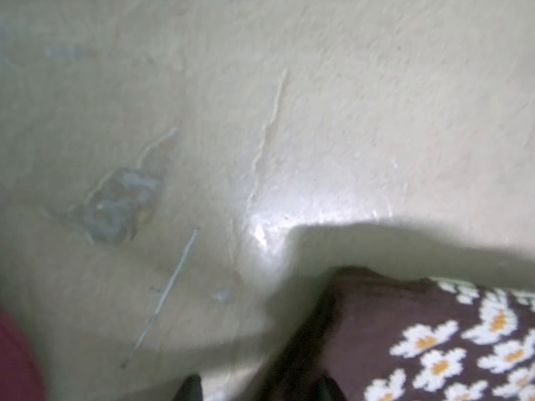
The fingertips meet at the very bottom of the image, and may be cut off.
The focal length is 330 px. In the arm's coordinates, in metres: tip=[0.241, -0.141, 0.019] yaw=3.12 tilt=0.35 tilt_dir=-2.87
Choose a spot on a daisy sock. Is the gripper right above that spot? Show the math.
Daisy sock: at (528, 372)
Where the gripper would land: (269, 395)
Gap right in the picture ≈ 0.098 m
Gap up in the picture ≈ -0.017 m, ignoring height (the point only appears above the landing spot because of the viewpoint)
Picture right, in the arm's axes = (cos(yaw), sin(yaw)) = (cos(3.12), sin(3.12)) = (-1.000, 0.022)
Picture up, in the arm's axes = (-sin(yaw), cos(yaw)) = (-0.022, -1.000)
Move = gap right × picture right + gap up × picture up = 0.098 × (-1.000, 0.022) + (-0.017) × (-0.022, -1.000) = (-0.098, 0.019) m
New position = tip + move = (0.241, -0.141) + (-0.098, 0.019) = (0.143, -0.122) m
Length of the move = √((-0.098)² + 0.019²) = 0.100 m
Lined up (within 0.02 m)? 0.100 ≥ 0.02, so no
